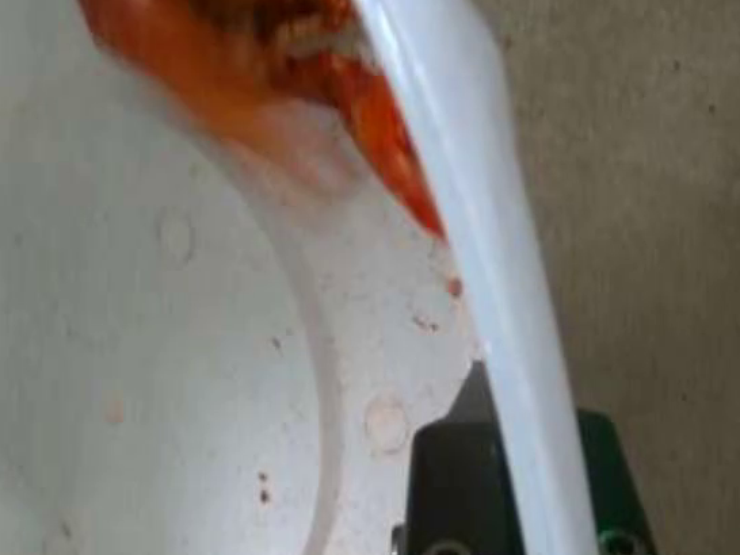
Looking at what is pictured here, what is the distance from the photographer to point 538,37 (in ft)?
2.344

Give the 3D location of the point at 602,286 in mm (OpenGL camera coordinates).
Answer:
(268, -8, -736)

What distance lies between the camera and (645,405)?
73.2 cm

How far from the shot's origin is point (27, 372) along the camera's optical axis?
0.608 ft

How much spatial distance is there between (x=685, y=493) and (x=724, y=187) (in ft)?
0.881

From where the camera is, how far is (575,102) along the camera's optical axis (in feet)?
2.325

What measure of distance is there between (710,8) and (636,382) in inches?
12.19

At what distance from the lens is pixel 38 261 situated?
0.601 feet

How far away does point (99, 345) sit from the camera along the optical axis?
0.601ft

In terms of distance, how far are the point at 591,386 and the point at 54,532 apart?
677 millimetres

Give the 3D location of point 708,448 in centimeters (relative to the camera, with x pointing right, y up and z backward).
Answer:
(38.3, -14.5, -69.8)

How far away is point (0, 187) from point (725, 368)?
0.696m

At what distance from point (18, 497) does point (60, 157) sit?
0.070 metres

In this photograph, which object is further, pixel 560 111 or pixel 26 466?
pixel 560 111

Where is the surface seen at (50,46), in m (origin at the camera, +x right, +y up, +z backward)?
(-0.078, 0.043, -0.179)

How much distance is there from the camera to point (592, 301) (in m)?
0.746

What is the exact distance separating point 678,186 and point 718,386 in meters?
0.172

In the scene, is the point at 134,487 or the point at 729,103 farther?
the point at 729,103

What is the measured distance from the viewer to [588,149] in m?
0.713

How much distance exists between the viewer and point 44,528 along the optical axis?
0.623 feet
